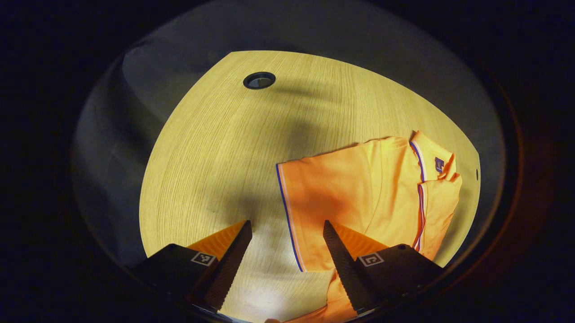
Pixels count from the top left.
**how far away is pixel (x=390, y=196) from the camera in this shot
A) 26.8 cm B) 16.0 cm**
B

**Say which is more distant from the camera: pixel (x=283, y=230) or pixel (x=214, y=97).
A) pixel (x=214, y=97) B) pixel (x=283, y=230)**
A

**Judging from the image, how far is pixel (x=214, y=97) from pixel (x=268, y=245)?
A) 27.1 cm B) 54.3 cm**
A

**Is pixel (x=296, y=132) further away from the camera than pixel (x=268, y=245)?
A) Yes B) No**
A

**Tell me the distance from the viewpoint to pixel (x=225, y=174).
A) 16.9 cm B) 78.9 cm C) 7.8 cm D) 36.5 cm**
A

**Find the depth of pixel (x=405, y=206).
A) 8.4 cm B) 15.5 cm**
B

